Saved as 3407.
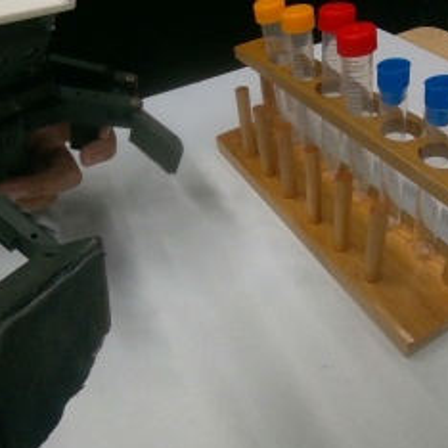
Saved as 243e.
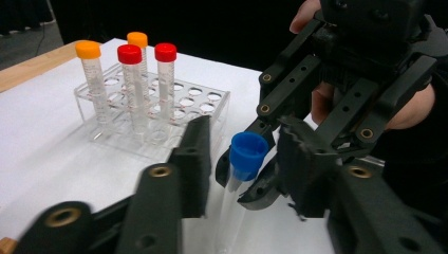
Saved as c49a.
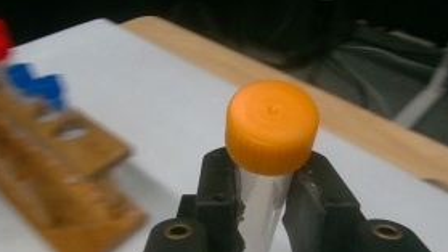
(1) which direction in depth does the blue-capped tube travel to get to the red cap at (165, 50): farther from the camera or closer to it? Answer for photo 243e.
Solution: farther
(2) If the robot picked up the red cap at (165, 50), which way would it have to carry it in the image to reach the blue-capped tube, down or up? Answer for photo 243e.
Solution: down
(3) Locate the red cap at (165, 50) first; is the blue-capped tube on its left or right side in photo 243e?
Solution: right
